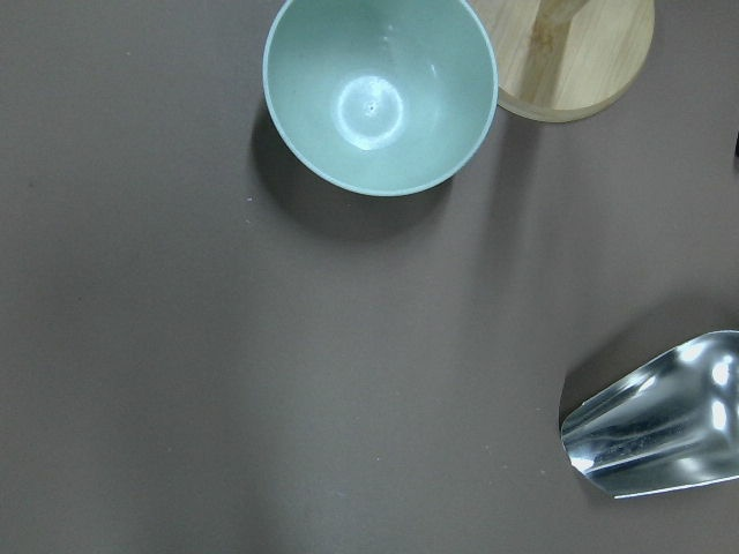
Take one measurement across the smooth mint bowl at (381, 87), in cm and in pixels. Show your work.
Physical span ≈ 13.3 cm
Opposite edges: (266, 98), (495, 98)
Apparent span = 495 - 266 = 229 px
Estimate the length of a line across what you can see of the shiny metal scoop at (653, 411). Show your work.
Physical span ≈ 8.7 cm
Opposite edges: (646, 364), (667, 490)
Apparent span = sqrt((667 - 646)^2 + (490 - 364)^2) = 128 px
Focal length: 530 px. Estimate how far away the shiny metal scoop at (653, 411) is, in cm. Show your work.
Depth = focal length * physical span / apparent span = 530 * 8.7 / 128 = 36.0 cm
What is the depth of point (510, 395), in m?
0.365
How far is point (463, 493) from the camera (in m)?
0.359
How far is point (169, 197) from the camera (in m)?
0.339
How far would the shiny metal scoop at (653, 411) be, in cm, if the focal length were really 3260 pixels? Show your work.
Depth = focal length * physical span / apparent span = 3260 * 8.7 / 128 = 221.6 cm
